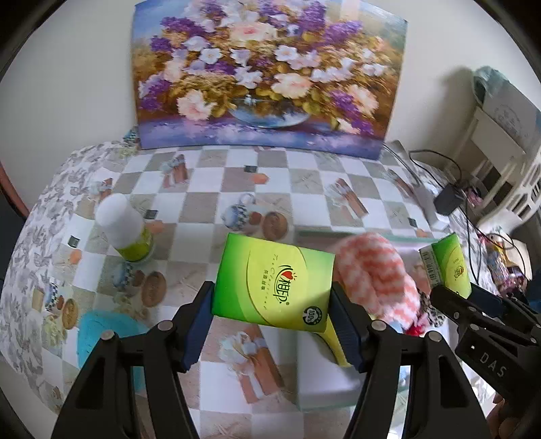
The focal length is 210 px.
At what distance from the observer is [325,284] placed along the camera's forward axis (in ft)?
0.36

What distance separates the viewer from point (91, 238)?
0.894 feet

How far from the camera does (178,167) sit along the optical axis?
383mm

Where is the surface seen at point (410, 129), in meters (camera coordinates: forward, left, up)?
(0.450, -0.416, 0.303)

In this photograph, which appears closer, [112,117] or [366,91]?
[366,91]

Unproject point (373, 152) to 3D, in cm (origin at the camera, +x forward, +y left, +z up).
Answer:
(43.6, -25.5, 19.6)

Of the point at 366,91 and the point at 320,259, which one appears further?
the point at 366,91

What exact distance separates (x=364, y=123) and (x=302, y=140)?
0.505 feet

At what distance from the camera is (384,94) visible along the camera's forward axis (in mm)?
332

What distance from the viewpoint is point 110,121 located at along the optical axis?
403 mm

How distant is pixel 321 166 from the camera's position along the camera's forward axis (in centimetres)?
40.4

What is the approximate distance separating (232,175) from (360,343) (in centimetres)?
35.5

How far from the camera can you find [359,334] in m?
0.07

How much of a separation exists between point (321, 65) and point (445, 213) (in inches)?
15.80

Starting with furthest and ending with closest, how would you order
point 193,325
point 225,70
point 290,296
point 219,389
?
point 225,70
point 219,389
point 290,296
point 193,325

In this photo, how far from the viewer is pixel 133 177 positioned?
1.188ft

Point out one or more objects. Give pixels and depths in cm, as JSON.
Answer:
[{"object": "flower painting", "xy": [267, 78], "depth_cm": 32.8}, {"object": "checkered bench", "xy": [210, 189], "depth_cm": 35.1}, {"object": "white cap", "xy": [123, 225], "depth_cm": 19.5}]

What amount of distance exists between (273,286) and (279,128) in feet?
1.28
